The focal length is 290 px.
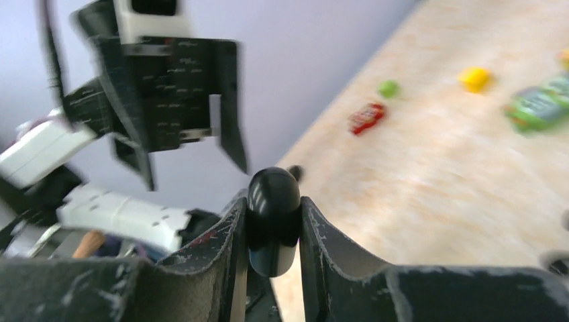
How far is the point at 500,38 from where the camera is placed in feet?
1.436

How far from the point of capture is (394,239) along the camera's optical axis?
14.25 inches

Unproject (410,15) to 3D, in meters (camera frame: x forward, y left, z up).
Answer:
(0.738, -0.323, 0.380)

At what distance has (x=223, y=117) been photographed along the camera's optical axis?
0.263m

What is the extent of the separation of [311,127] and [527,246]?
55.5 centimetres

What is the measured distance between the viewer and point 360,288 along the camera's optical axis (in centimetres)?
4.5

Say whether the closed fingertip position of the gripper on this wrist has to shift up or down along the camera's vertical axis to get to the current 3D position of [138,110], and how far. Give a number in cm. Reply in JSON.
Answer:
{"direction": "up", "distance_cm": 6.1}

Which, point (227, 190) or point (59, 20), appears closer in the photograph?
point (59, 20)

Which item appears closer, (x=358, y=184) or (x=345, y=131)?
(x=358, y=184)

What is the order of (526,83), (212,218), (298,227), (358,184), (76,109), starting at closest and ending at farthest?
(298,227), (76,109), (526,83), (358,184), (212,218)

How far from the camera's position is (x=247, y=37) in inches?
28.08

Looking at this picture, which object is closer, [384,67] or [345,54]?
[384,67]

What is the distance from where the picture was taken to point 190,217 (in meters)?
0.507

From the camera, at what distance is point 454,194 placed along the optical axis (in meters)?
0.337

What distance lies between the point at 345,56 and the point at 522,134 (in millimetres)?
542

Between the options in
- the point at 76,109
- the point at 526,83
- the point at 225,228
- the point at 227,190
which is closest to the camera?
the point at 225,228

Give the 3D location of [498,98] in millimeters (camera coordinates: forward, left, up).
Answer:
(373, -278, 84)

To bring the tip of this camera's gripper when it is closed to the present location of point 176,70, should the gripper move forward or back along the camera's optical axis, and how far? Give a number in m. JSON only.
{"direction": "forward", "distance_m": 0.107}

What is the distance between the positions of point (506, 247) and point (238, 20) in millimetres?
681

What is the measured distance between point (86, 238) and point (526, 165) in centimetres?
143.6

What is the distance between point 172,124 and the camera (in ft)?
0.885

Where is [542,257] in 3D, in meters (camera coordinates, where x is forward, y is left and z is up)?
(0.241, -0.217, -0.079)

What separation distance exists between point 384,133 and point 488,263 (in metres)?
0.282

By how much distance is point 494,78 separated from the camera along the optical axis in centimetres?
39.9

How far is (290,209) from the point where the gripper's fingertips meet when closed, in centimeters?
2.7

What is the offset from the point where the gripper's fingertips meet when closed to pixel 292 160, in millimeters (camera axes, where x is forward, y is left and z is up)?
(574, -23, 26)

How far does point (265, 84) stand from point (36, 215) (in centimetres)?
54.3
